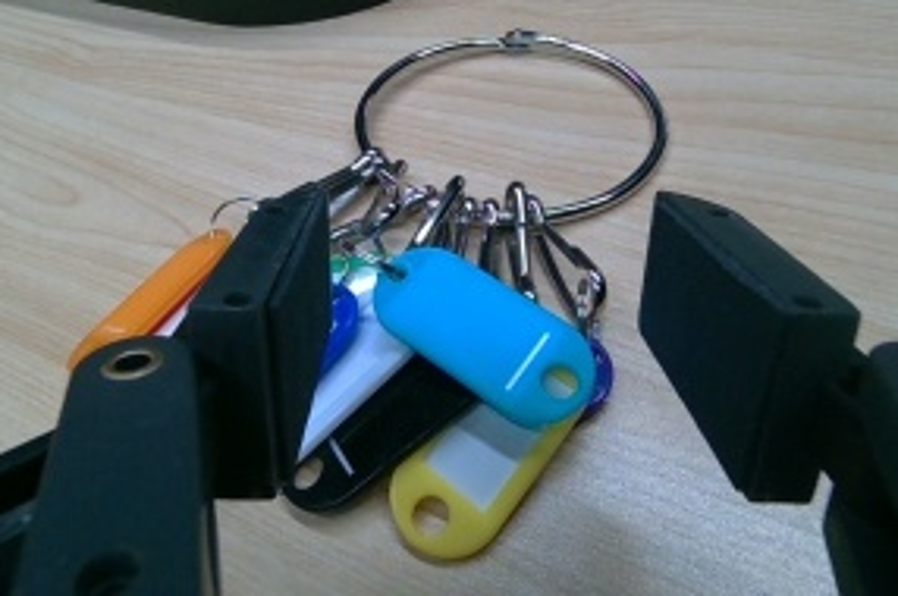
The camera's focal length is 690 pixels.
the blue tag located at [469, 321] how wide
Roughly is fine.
2 cm

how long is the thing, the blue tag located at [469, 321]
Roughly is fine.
5 cm

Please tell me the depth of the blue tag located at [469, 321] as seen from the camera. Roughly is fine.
13 cm

